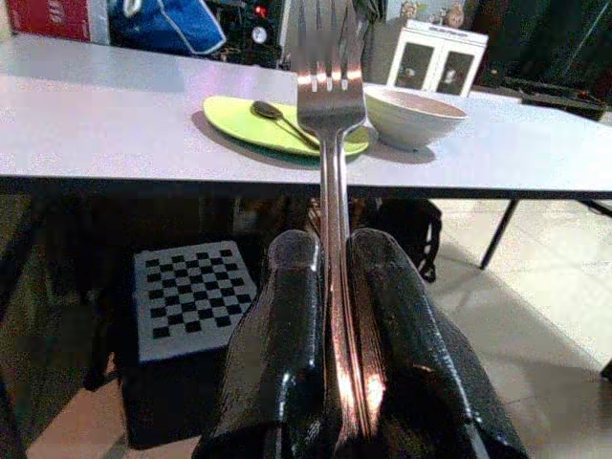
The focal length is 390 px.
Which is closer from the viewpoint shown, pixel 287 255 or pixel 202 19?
pixel 287 255

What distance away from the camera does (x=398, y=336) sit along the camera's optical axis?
0.203ft

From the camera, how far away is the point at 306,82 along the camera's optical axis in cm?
14.0

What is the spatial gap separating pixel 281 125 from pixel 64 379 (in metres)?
0.820

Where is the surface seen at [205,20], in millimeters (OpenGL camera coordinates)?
(-266, 540, -1016)

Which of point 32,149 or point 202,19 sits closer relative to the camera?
point 32,149

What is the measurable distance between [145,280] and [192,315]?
16.1 cm

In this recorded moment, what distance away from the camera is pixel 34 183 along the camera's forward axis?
0.996 ft

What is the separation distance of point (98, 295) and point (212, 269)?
0.396m

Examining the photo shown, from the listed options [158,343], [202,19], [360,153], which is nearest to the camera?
[360,153]

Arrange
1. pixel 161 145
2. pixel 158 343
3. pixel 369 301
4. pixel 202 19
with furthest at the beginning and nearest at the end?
pixel 202 19 > pixel 158 343 > pixel 161 145 > pixel 369 301

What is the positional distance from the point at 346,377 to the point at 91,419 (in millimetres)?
983

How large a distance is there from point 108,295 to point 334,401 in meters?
1.021

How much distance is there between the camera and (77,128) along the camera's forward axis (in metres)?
0.401

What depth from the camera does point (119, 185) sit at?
327 millimetres

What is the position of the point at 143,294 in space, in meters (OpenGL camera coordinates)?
(-0.371, -0.155, -0.886)

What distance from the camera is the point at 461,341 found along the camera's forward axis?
0.065 m

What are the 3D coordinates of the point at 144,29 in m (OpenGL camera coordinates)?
(-0.398, 0.485, -0.953)

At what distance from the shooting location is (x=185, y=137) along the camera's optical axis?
0.432m

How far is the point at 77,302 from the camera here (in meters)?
1.109

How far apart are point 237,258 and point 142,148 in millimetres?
691

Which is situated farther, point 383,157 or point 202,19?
point 202,19

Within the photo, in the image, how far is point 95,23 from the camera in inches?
34.89
